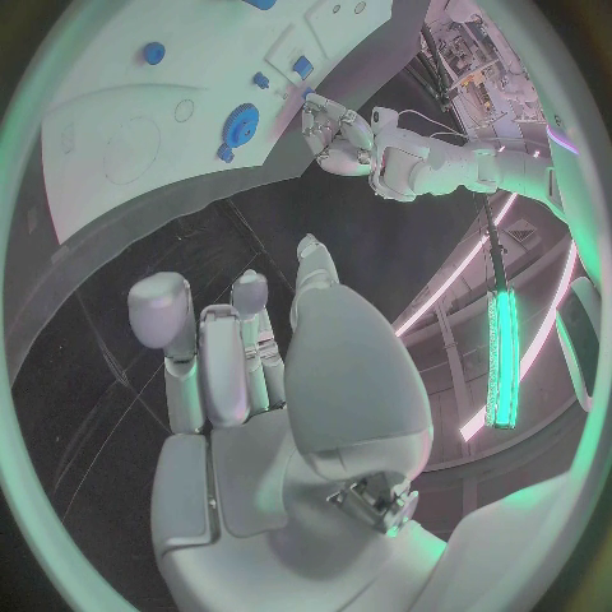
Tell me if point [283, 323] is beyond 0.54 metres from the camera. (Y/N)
Y
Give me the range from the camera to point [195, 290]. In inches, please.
It's 26.9 inches away.
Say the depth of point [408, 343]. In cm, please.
269.9 centimetres.
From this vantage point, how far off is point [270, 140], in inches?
About 12.3 inches.
